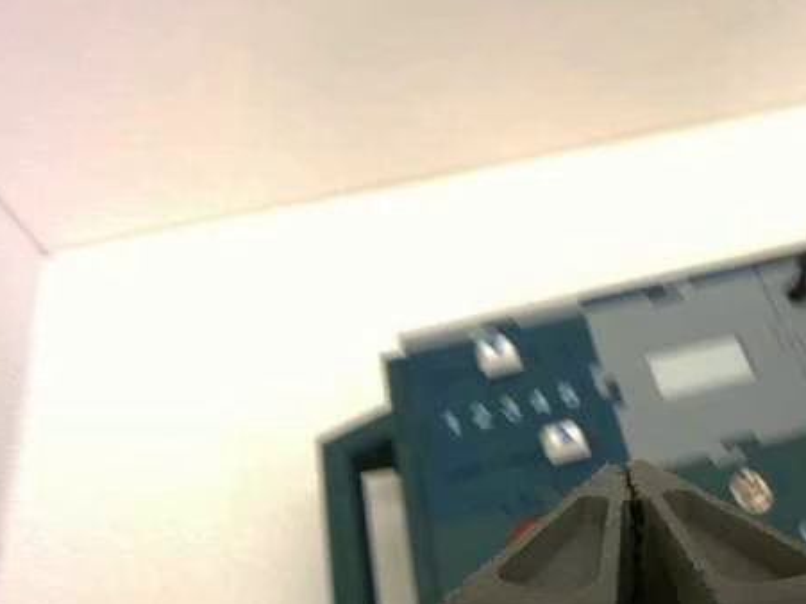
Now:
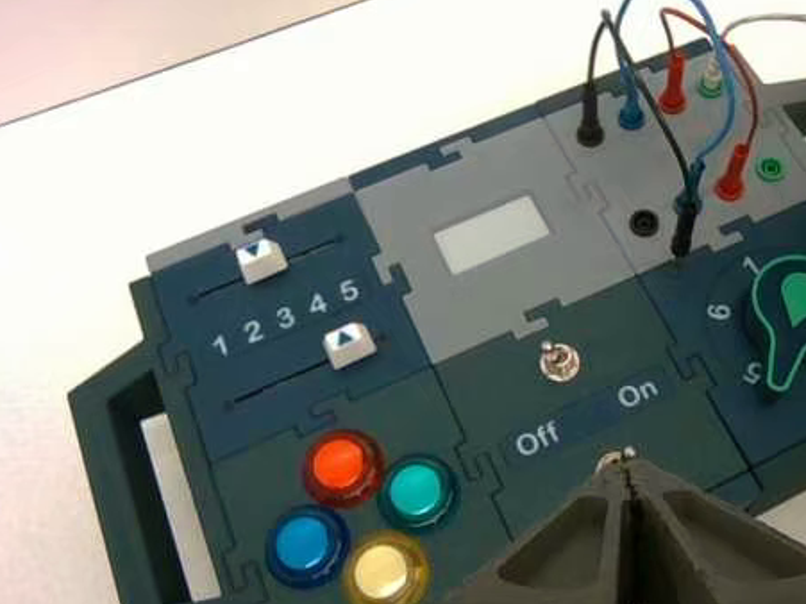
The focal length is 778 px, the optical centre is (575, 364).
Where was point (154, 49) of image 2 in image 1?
[414, 166]
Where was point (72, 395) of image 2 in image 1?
[321, 443]
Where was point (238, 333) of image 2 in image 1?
[469, 414]
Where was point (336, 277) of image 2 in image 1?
[559, 382]
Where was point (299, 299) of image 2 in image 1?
[524, 394]
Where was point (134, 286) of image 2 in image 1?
[384, 357]
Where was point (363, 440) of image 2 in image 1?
hidden
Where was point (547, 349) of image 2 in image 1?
[740, 478]
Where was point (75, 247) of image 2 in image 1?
[321, 319]
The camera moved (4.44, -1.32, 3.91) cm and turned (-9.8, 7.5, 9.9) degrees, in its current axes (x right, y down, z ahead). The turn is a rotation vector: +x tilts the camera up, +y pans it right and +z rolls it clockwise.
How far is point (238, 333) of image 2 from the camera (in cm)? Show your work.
In image 1: (469, 414)
Lens distortion: small
Corrected for the turn = (469, 414) rotated by (9.8, -7.5, -9.9) degrees = (362, 308)
Parallax in x = 362 - 238 = 124 px
Pixels from centre = 362 - 575 = -213 px
Depth = (focal length · move right - pixels from centre · move ahead) / parallax = (778 · 4.44 - (-213) · 3.91) / 124 = (3454.32 - (-832.83)) / 124 = 4287.15 / 124 = 34.6 cm
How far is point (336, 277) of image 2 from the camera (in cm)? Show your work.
In image 1: (559, 382)
Lens distortion: small
Corrected for the turn = (559, 382) rotated by (9.8, -7.5, -9.9) degrees = (448, 260)
Parallax in x = 448 - 336 = 112 px
Pixels from centre = 448 - 575 = -127 px
Depth = (focal length · move right - pixels from centre · move ahead) / parallax = (778 · 4.44 - (-127) · 3.91) / 112 = (3454.32 - (-496.57)) / 112 = 3950.89 / 112 = 35.3 cm
